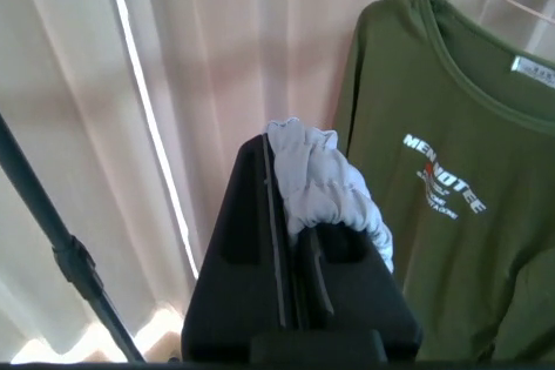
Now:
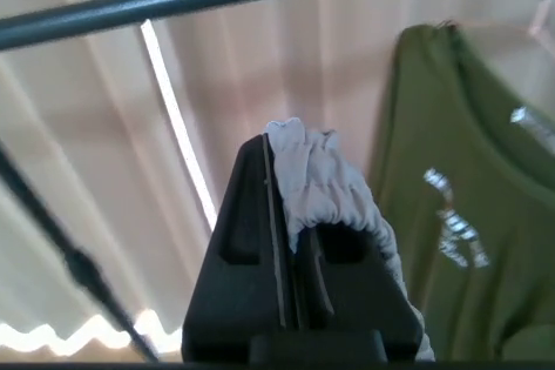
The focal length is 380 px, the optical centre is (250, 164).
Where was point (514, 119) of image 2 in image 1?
[513, 67]
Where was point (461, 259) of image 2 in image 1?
[452, 211]
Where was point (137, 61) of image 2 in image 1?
[108, 30]
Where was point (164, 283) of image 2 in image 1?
[121, 285]
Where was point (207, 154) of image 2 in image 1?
[178, 135]
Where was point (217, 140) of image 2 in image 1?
[189, 121]
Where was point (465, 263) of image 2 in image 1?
[456, 215]
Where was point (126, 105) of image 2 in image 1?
[90, 81]
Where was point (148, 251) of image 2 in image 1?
[105, 250]
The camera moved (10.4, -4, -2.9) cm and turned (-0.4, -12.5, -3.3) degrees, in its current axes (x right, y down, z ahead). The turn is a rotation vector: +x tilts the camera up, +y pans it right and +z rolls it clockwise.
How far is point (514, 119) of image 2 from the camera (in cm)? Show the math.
In image 1: (513, 67)
Lens distortion: small
With the camera's turn undone = (513, 67) rotated by (0.4, 12.5, 3.3) degrees = (668, 65)
Disparity in x = 668 - 514 = 154 px
Pixels from centre = 668 - 250 = 418 px
Depth = (focal length · move right - pixels from centre · move ahead) / disparity = (380 · 10.4 - 418 · (-2.9)) / 154 = (3952 - (-1212.2)) / 154 = 5164.2 / 154 = 33.5 cm
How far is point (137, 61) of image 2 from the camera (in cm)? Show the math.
In image 1: (108, 30)
Lens distortion: small
With the camera's turn undone = (108, 30) rotated by (0.4, 12.5, 3.3) degrees = (204, 29)
Disparity in x = 204 - 137 = 67 px
Pixels from centre = 204 - 250 = -46 px
Depth = (focal length · move right - pixels from centre · move ahead) / disparity = (380 · 10.4 - (-46) · (-2.9)) / 67 = (3952 - 133.4) / 67 = 3818.6 / 67 = 57.0 cm
